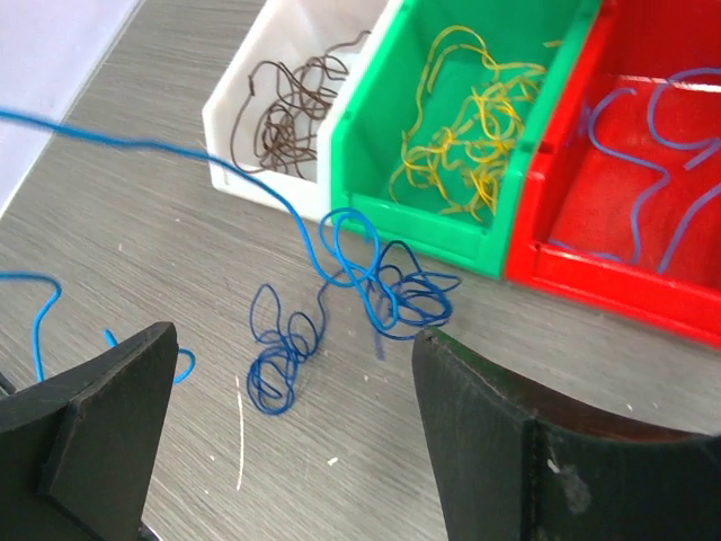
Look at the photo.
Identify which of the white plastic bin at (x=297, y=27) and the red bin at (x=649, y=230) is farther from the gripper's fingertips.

the white plastic bin

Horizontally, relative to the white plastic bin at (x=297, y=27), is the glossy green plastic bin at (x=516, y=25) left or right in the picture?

right

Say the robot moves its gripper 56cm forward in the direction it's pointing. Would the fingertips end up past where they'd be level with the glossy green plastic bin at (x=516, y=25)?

yes

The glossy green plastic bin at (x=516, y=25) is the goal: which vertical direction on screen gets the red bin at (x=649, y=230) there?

up

